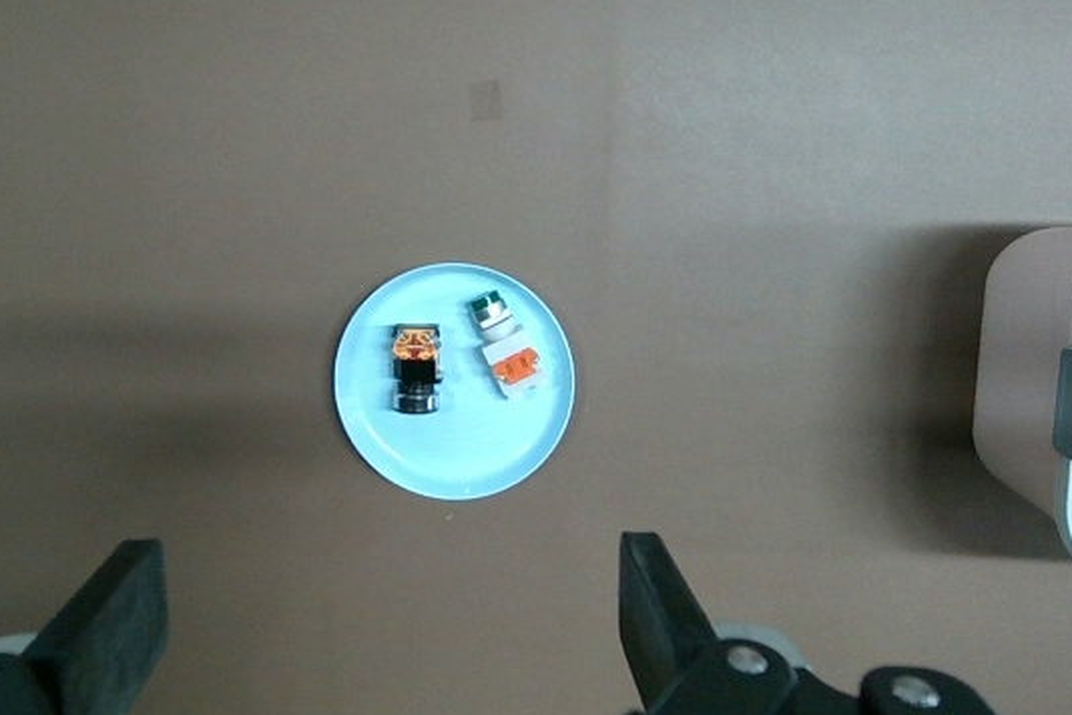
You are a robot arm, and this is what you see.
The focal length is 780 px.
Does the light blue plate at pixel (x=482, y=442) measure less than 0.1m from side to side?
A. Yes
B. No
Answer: B.
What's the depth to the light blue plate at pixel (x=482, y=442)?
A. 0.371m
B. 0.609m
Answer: B.
